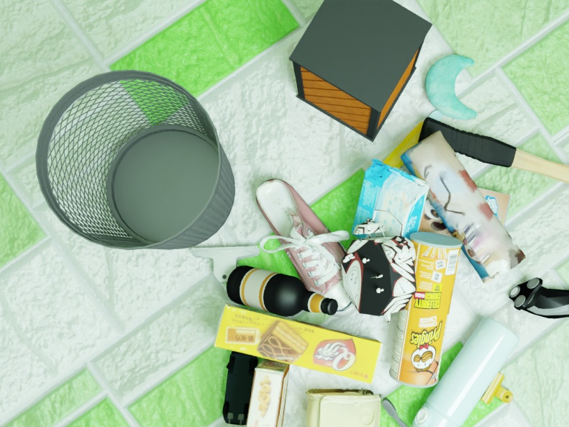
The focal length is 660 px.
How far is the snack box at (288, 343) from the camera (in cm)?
96.5
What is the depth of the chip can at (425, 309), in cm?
96.4
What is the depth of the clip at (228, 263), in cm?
101.5
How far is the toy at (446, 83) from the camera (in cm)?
104.0
